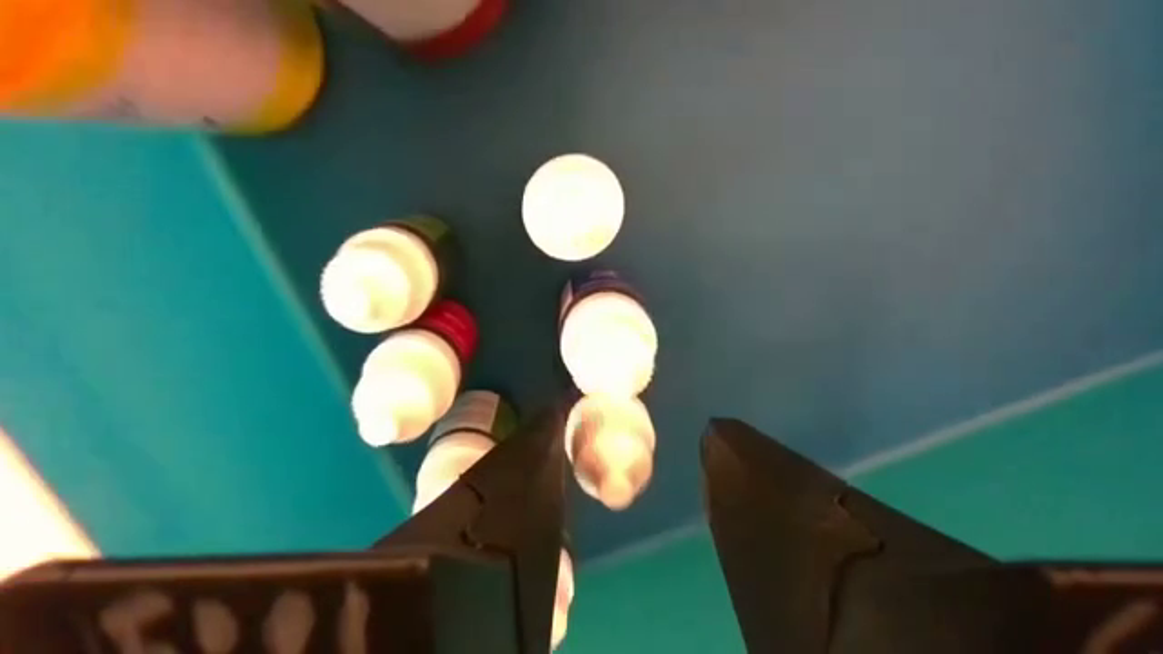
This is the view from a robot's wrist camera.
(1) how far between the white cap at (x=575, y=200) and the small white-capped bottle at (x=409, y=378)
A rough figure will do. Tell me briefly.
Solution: Looks like 4 centimeters.
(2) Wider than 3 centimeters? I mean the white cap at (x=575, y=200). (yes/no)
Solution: no
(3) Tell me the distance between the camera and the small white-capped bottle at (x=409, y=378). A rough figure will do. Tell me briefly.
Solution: Roughly 10 centimeters from the viewpoint.
